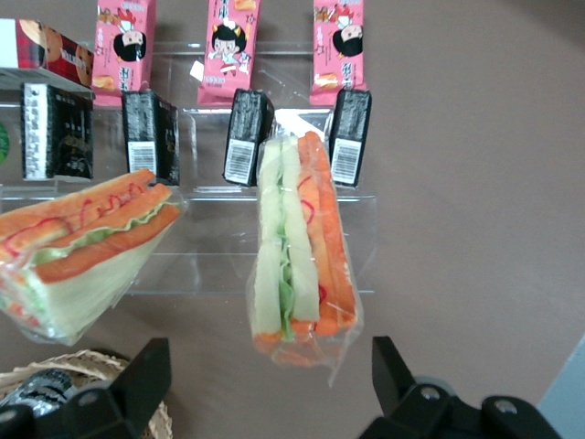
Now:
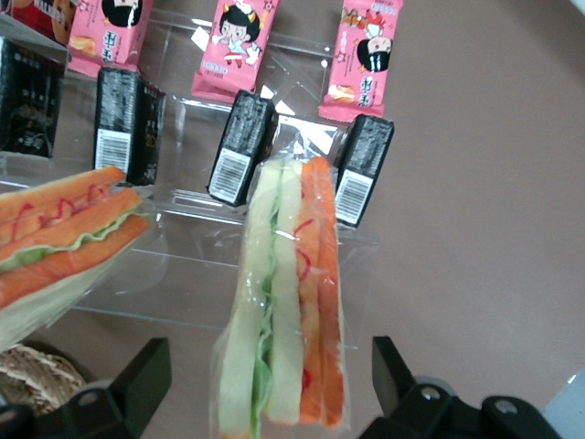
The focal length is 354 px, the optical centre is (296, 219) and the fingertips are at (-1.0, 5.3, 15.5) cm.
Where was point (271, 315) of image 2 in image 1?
[287, 249]
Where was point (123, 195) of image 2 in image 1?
[157, 188]
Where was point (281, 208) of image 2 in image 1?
[285, 172]
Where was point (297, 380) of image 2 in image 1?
[315, 292]
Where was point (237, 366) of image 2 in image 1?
[265, 287]
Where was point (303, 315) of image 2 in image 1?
[313, 248]
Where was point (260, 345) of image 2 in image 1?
[282, 271]
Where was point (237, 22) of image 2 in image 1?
[226, 38]
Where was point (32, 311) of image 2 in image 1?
[104, 282]
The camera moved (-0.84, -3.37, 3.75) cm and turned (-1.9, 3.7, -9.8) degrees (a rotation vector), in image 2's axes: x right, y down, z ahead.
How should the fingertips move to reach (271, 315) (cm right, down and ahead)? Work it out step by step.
Match in image 1: (287, 249)
Lens distortion: small
With the camera's turn undone = (287, 249) rotated by (1.9, -3.7, 9.8) degrees = (260, 233)
Shift in y = 233 - 315 = -82 px
Pixels from centre = 233 - 219 = 14 px
Depth = (focal length * move down - pixels from centre * move ahead) / shift = (354 * (-3.37) - 14 * 3.75) / (-82) = (-1192.98 - 52.5) / (-82) = -1245.48 / (-82) = 15.2 cm
Right of the camera = (x - centre x) * depth / focal length = (271 - 296) * 15.2 / 354 = -1.1 cm
Down from the camera = (y - centre y) * depth / focal length = (315 - 219) * 15.2 / 354 = 4.1 cm
From the fingertips = (right, down, depth) - fingertips = (-1.1, 4.1, 15.2) - (-1.0, 5.3, 15.5) = (-0.1, -1.2, -0.3) cm
Between the fingers? maybe
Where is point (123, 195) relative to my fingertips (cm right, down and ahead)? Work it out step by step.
Match in image 1: (157, 188)
Lens distortion: small
With the camera's turn undone = (157, 188) rotated by (1.9, -3.7, 9.8) degrees = (138, 149)
Shift in y = 149 - 195 = -46 px
Pixels from centre = 149 - 219 = -70 px
Depth = (focal length * move down - pixels from centre * move ahead) / shift = (354 * (-3.37) - (-70) * 3.75) / (-46) = (-1192.98 - (-262.5)) / (-46) = -930.48 / (-46) = 20.2 cm
Right of the camera = (x - centre x) * depth / focal length = (123 - 296) * 20.2 / 354 = -9.9 cm
Down from the camera = (y - centre y) * depth / focal length = (195 - 219) * 20.2 / 354 = -1.4 cm
From the fingertips = (right, down, depth) - fingertips = (-9.9, -1.4, 20.2) - (-1.0, 5.3, 15.5) = (-8.9, -6.7, 4.7) cm
Between the fingers? no
